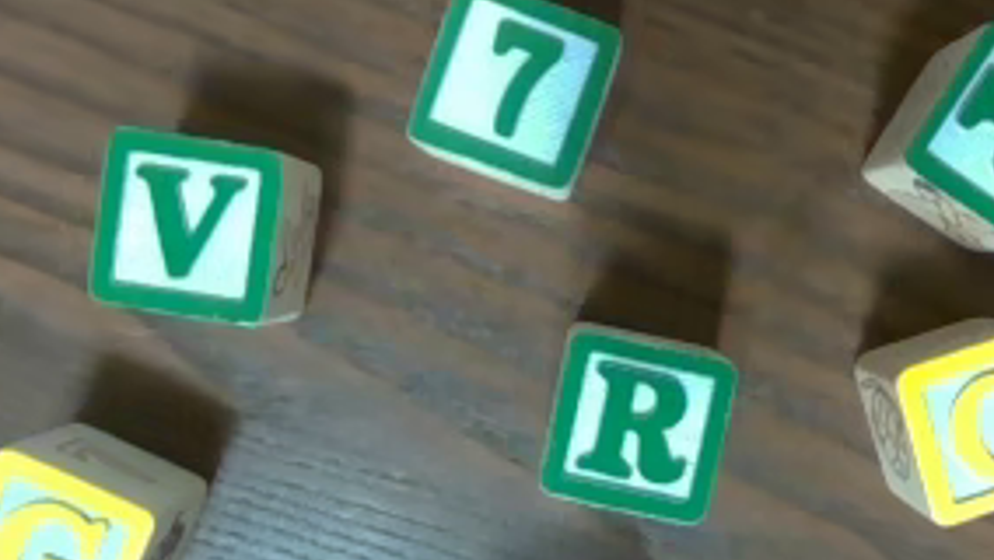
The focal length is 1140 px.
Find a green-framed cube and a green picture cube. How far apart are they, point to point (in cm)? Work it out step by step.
Green-framed cube: at (516, 92), depth ≈ 19.3 cm
Green picture cube: at (204, 246), depth ≈ 19.2 cm
Difference in the image plane ≈ 5.9 cm
Depth difference = 19.3 − 19.2 = 0.1 cm
Total distance = √(difference in the image plane² + depth difference²) = √(5.9² + 0.1²) = 5.9 cm
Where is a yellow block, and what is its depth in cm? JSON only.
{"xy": [981, 390], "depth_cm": 20.1}
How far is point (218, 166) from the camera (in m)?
0.191
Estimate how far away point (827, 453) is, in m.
0.232
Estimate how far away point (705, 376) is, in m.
0.199
